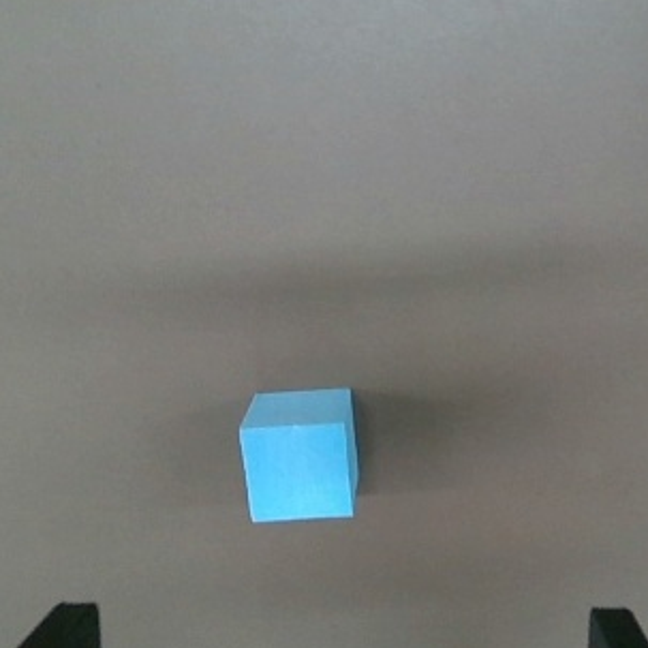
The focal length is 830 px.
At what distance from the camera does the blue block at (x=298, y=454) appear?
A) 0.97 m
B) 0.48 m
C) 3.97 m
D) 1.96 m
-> B)
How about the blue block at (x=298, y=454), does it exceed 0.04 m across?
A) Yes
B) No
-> A)
